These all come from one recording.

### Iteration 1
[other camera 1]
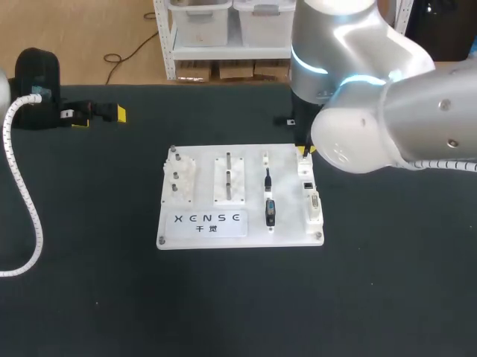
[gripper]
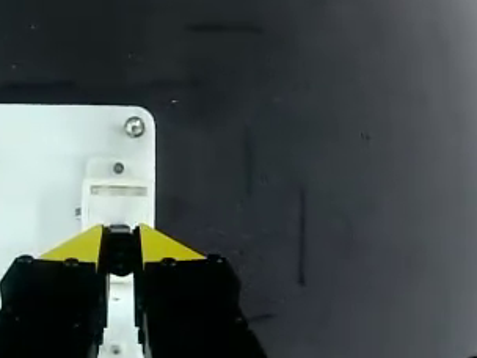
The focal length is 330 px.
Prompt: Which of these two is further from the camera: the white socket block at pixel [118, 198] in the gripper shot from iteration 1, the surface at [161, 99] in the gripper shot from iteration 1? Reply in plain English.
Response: Farther: the surface at [161, 99] in the gripper shot from iteration 1


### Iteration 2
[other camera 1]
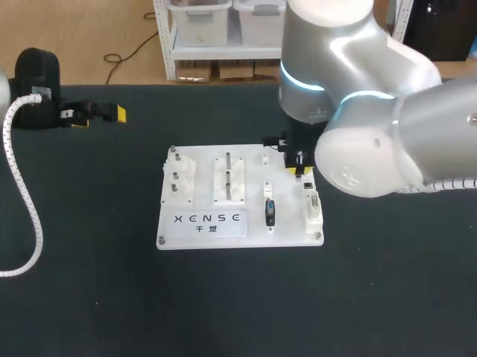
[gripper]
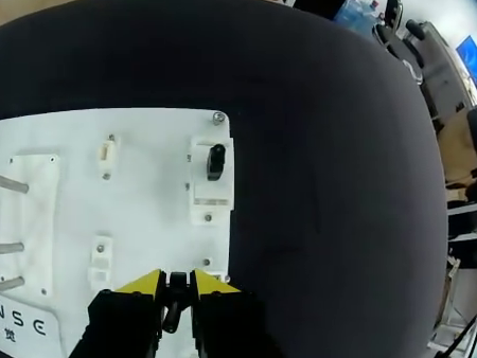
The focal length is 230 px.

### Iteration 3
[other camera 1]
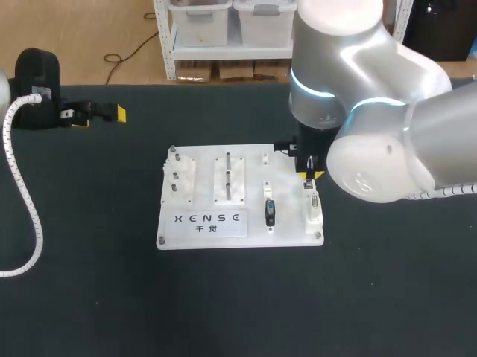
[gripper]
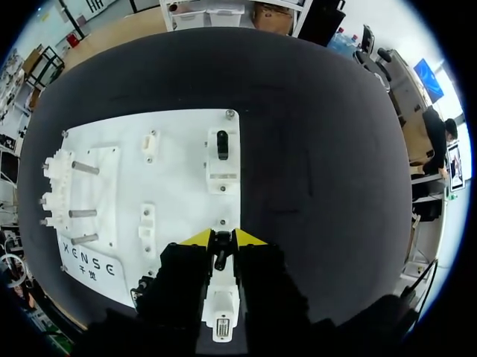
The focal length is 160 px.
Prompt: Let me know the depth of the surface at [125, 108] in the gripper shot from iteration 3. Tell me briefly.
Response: 17.0 cm or so.

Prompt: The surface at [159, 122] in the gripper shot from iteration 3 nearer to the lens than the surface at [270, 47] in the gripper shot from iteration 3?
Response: yes

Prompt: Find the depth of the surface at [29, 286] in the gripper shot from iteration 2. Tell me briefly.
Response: Maybe 10.3 cm.

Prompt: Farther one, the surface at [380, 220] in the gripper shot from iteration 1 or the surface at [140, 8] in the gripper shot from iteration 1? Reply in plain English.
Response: Farther: the surface at [380, 220] in the gripper shot from iteration 1

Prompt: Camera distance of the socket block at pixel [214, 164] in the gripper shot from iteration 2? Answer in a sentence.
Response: The socket block at pixel [214, 164] in the gripper shot from iteration 2 sits about 12.6 cm away.

